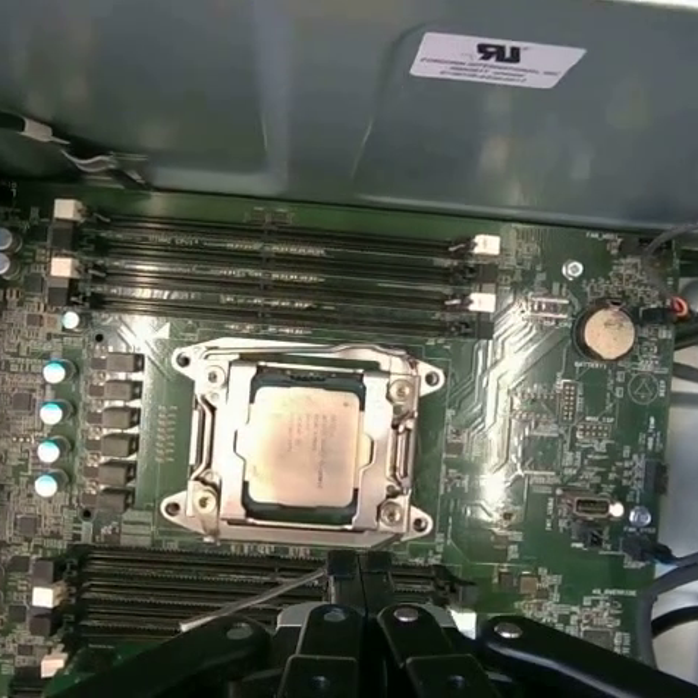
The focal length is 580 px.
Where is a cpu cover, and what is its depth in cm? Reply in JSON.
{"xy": [401, 461], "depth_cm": 21.6}
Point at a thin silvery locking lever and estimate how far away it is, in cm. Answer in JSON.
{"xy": [252, 601], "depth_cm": 21.4}
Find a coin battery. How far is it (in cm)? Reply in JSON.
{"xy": [606, 332], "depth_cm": 22.0}
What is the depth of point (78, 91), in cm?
14.8
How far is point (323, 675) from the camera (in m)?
0.09
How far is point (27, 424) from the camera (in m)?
0.21
